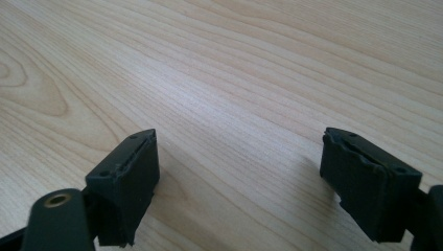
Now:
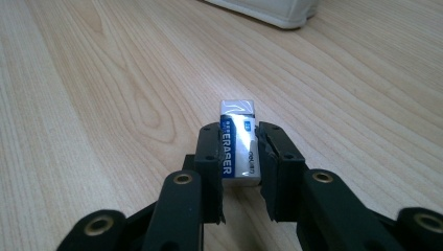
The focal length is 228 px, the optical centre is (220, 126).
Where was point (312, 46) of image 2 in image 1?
out of view
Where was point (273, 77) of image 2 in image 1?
[117, 16]
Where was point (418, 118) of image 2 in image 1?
[232, 20]
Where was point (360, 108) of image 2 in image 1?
[189, 22]
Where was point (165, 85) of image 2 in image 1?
[11, 42]
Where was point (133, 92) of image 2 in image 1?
out of view
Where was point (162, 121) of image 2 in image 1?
[11, 71]
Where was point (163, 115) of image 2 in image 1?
[12, 66]
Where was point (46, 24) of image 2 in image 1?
out of view
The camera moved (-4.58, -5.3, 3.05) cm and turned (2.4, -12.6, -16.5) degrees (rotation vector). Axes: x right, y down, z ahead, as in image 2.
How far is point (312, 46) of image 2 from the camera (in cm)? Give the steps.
In image 1: out of view, so can't triangulate
Estimated depth ≈ 15.6 cm
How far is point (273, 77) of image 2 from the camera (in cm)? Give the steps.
In image 1: (117, 16)
Lens distortion: small
Without the rotation = (117, 16) rotated by (-2.4, 12.6, 16.5) degrees = (204, 17)
Disparity in x = 204 − 273 = -69 px
Pixels from centre = 204 − 220 = -16 px
Depth = (focal length × move right − pixels from centre × move ahead) / disparity = (228 × (-4.58) − (-16) × 3.05) / (-69) = (-1044.24 − (-48.8)) / (-69) = -995.44 / (-69) = 14.4 cm
